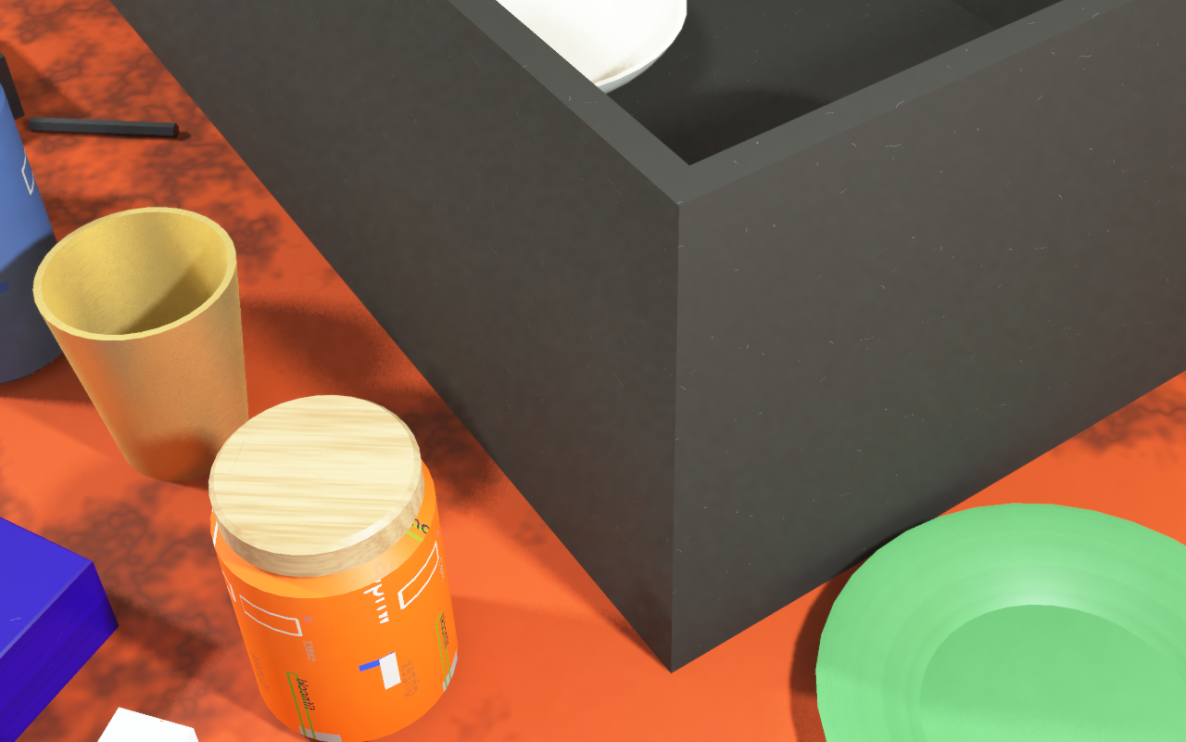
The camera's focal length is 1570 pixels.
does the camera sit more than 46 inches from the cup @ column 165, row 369 nope
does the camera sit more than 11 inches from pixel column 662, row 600 yep
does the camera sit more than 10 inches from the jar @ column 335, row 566 yep
